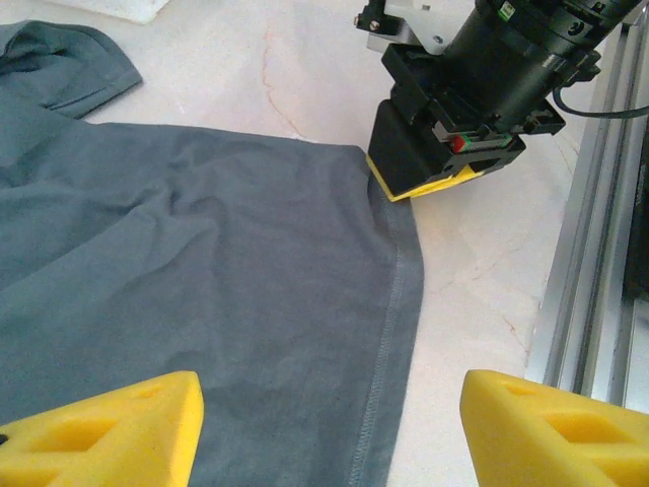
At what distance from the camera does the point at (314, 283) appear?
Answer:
27.1 cm
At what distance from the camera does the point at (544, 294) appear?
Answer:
26.6 cm
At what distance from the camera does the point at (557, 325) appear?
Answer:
25.4 cm
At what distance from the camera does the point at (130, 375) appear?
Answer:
24.0 cm
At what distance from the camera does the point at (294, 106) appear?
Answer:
36.3 cm
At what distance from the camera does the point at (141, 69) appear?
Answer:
39.4 cm
